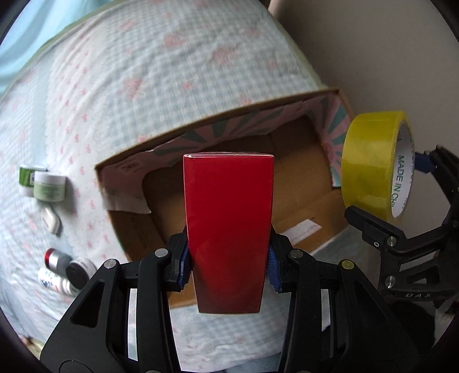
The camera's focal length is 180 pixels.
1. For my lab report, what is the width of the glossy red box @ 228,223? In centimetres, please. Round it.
Something like 4 cm.
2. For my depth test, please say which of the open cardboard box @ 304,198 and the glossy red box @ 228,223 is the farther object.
I'd go with the open cardboard box.
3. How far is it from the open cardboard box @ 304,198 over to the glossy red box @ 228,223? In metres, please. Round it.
They're about 0.23 m apart.
